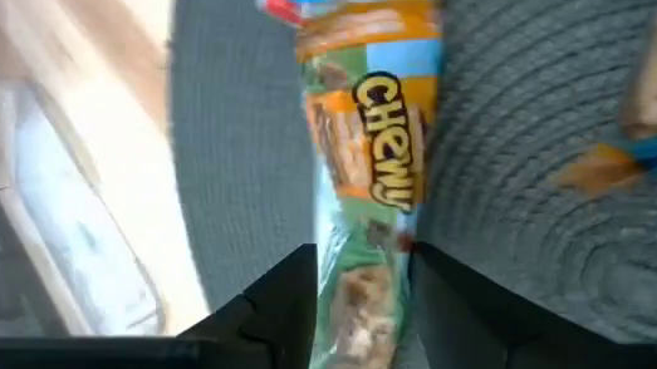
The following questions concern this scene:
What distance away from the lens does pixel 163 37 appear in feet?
0.589

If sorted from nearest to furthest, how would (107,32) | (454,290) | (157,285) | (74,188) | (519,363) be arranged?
(519,363)
(454,290)
(107,32)
(157,285)
(74,188)

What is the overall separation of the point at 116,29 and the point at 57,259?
0.863 feet

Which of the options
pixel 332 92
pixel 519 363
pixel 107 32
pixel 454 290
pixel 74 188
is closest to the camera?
pixel 519 363

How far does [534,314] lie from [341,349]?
0.187 ft

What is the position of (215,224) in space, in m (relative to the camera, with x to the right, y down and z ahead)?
(-0.052, 0.018, 0.187)

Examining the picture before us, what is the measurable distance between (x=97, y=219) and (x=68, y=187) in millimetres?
47

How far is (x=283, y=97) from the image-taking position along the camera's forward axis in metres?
0.141

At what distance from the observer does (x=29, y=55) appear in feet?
0.967

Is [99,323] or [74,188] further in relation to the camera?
[99,323]

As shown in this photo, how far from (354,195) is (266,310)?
0.042m

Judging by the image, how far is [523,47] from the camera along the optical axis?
91mm

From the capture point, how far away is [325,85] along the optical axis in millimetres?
98

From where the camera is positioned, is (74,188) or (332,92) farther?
(74,188)

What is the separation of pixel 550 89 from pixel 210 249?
0.159 metres

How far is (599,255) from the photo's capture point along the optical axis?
0.090 metres

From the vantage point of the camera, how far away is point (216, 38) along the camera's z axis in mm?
157

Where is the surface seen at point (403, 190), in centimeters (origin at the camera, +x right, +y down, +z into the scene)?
(1.8, 0.1, 10.0)

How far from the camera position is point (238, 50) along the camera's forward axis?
15.1 centimetres

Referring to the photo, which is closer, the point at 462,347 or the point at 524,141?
the point at 462,347

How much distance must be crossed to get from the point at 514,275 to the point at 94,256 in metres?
0.303

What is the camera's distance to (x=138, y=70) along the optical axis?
0.200m

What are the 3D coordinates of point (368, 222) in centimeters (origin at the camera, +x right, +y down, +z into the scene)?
(1.0, 1.0, 10.2)
